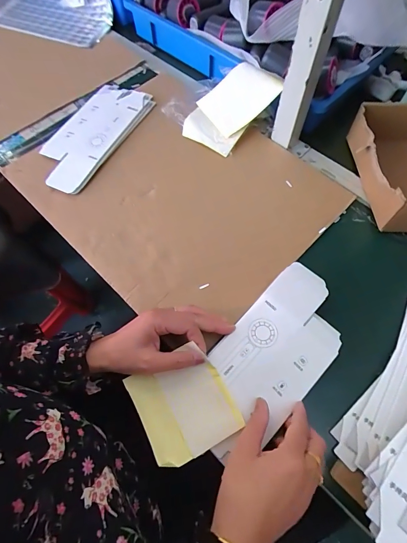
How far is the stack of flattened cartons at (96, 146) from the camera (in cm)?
61.0
